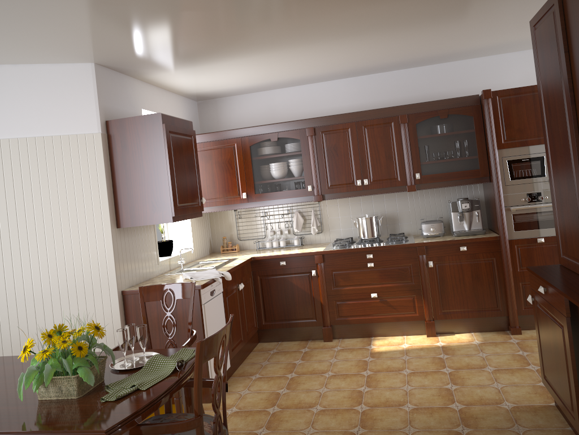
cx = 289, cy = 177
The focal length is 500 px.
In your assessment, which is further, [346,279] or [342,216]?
[342,216]

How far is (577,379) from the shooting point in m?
2.28

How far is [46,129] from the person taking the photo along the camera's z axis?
11.2 feet

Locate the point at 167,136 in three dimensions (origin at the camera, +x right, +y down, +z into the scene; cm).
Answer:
(-86, -29, 354)

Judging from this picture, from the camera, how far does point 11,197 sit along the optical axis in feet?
10.9

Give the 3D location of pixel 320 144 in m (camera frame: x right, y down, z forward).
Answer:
(0.29, -0.30, 4.65)

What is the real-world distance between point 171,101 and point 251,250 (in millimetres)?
1689

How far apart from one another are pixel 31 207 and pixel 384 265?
284 centimetres

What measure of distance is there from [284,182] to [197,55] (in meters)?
1.56

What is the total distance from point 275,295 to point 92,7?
9.74ft

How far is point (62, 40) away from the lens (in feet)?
9.92

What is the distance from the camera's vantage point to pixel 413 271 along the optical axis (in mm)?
4356

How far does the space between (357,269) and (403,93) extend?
5.87ft

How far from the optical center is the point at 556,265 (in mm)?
2820

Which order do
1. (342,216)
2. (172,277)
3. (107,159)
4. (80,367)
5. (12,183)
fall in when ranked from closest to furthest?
(80,367), (12,183), (107,159), (172,277), (342,216)

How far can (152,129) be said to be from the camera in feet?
11.6

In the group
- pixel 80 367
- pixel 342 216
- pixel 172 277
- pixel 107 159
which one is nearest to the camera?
pixel 80 367

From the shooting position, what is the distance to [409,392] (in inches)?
128

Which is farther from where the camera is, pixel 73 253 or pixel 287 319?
pixel 287 319

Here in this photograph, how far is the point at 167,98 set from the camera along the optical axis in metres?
4.67

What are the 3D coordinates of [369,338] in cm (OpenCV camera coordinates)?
(71, 143, 442)

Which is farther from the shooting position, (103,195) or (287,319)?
(287,319)

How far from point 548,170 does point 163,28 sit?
2401 millimetres
